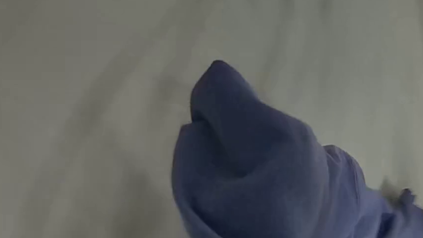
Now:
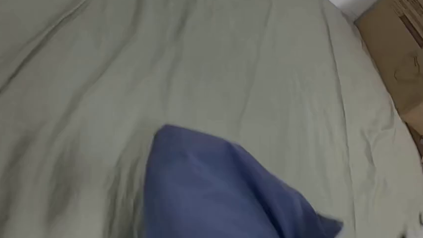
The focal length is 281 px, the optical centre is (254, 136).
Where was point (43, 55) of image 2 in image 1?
[200, 31]
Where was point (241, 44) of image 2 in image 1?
[369, 23]
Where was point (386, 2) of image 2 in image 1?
out of view
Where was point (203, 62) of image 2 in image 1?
[345, 46]
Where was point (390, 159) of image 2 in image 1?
out of view
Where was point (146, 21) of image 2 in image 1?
out of view
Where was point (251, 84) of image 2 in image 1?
[377, 74]
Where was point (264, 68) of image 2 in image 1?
[385, 52]
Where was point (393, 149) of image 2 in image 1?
out of view
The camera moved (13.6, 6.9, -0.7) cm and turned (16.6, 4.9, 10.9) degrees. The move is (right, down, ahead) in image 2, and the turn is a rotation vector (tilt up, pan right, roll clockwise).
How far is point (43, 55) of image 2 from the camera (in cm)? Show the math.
Match in image 1: (200, 31)
Lens distortion: too large to triangulate
Depth by eye ≈ 21.4 cm
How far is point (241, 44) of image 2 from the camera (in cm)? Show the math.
Match in image 1: (369, 23)
Lens distortion: too large to triangulate
Depth by eye ≈ 44.1 cm
